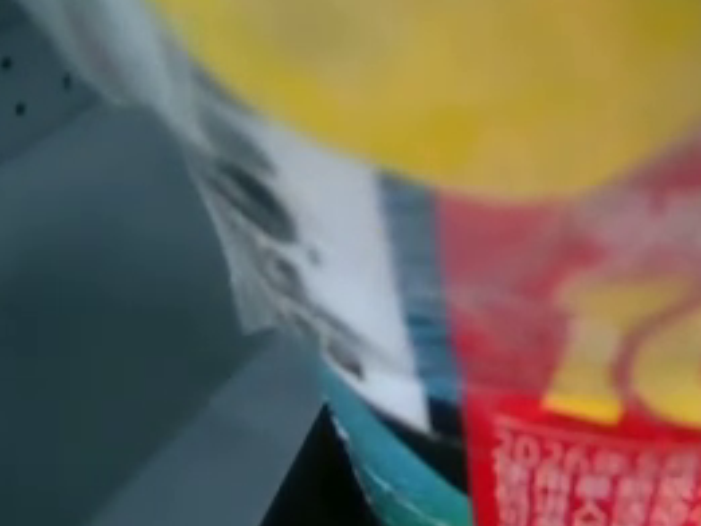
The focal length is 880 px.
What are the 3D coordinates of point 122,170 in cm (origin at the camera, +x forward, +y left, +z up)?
(41.5, 9.7, 4.0)

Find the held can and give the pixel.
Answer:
(694, 417)

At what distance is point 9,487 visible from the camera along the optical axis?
1.015 feet

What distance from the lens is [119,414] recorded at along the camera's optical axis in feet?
1.08

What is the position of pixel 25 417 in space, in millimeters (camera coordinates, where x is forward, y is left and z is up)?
(329, 109, -54)

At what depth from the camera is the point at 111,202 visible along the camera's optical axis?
40.2cm

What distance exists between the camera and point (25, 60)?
39.8 cm

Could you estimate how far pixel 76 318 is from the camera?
0.36 metres

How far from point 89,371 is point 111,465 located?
0.04m

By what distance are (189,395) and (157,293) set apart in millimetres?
53

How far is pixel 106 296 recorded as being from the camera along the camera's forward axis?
1.205 feet

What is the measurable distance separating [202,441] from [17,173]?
0.16 meters

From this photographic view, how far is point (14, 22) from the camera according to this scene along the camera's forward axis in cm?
38.5

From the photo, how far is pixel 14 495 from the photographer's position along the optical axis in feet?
1.01
